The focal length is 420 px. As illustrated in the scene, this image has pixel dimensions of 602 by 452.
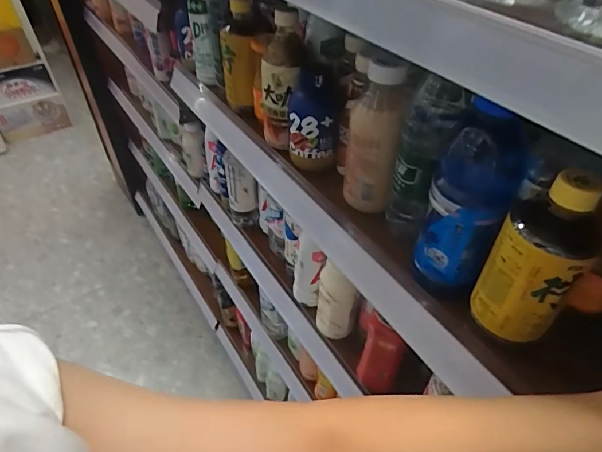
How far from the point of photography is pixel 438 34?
263 millimetres

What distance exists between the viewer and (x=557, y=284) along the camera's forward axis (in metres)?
0.317

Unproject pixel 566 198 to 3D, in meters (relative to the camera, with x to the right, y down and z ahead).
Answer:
(0.186, -0.020, 0.293)

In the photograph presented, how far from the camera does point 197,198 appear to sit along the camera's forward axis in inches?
45.97

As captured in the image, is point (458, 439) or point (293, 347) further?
point (293, 347)

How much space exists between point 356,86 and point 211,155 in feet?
1.883

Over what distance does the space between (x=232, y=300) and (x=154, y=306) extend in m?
0.652

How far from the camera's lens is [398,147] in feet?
1.428

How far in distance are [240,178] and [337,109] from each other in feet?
1.283

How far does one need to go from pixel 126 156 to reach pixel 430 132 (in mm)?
1987

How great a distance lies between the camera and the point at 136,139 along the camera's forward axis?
1950 millimetres

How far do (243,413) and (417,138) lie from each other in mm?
297

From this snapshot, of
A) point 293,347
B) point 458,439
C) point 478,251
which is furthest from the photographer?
point 293,347

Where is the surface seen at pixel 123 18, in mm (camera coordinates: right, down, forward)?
(-573, -672, 1349)

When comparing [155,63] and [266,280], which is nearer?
[266,280]

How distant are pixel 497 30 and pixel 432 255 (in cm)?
22.5

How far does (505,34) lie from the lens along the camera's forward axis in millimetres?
221

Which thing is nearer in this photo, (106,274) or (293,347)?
(293,347)

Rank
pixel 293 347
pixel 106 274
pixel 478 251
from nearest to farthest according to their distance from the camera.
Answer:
pixel 478 251, pixel 293 347, pixel 106 274

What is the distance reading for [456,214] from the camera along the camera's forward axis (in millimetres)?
357

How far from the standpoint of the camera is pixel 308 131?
1.801 ft

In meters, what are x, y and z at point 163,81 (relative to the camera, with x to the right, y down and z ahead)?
(-0.361, -0.379, 1.098)

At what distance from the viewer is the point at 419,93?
405mm
